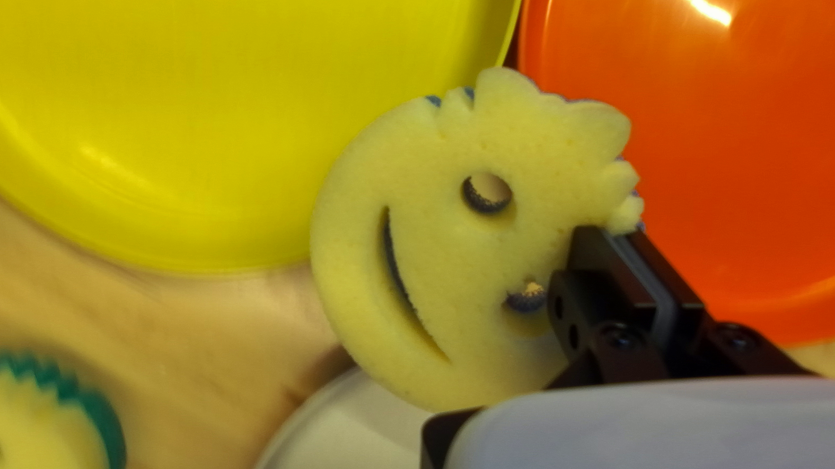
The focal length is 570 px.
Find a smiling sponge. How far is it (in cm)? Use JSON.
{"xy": [466, 183], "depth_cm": 16.0}
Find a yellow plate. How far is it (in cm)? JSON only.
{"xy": [151, 100], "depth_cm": 24.9}
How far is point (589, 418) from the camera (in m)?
0.076
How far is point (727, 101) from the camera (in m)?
0.256
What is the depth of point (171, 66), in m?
0.246
